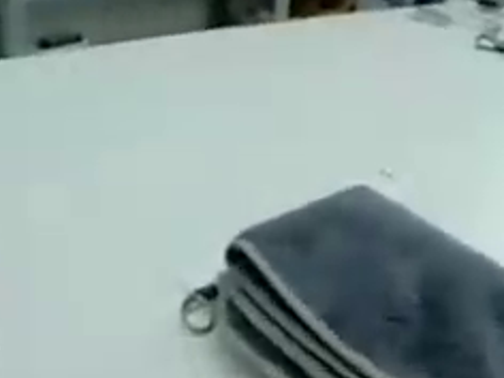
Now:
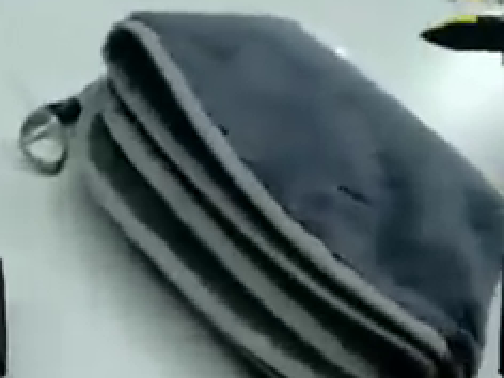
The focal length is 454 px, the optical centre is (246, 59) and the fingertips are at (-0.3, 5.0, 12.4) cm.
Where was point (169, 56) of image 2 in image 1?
[266, 261]
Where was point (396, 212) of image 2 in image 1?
[428, 325]
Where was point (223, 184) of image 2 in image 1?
[306, 332]
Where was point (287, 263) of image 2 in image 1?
[351, 375]
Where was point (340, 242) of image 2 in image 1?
[383, 356]
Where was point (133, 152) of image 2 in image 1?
[253, 318]
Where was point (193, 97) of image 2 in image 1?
[282, 284]
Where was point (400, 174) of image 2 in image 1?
[434, 294]
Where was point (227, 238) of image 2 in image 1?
[315, 363]
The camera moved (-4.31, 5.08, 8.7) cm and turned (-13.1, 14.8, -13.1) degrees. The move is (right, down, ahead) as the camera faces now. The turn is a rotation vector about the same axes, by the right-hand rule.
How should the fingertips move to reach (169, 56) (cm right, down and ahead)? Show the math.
Match in image 1: (266, 261)
Lens distortion: too large to triangulate
Estimated depth ≈ 15.8 cm
Right of the camera = (x - centre x) * depth / focal length = (169 - 246) * 15.8 / 454 = -2.7 cm
Down from the camera = (y - centre y) * depth / focal length = (56 - 59) * 15.8 / 454 = -0.1 cm
From the fingertips = (right, down, depth) - fingertips = (-2.7, -0.1, 15.8) - (-0.3, 5.0, 12.4) = (-2.4, -5.1, 3.4) cm
Between the fingers? no
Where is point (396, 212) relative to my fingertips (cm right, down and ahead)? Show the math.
Match in image 1: (428, 325)
Lens distortion: too large to triangulate
Estimated depth ≈ 16.3 cm
Right of the camera ≈ 5.8 cm
Down from the camera ≈ 6.0 cm
From the fingertips = (right, down, depth) - fingertips = (5.8, 6.0, 16.3) - (-0.3, 5.0, 12.4) = (6.1, 1.0, 3.9) cm
Between the fingers? no
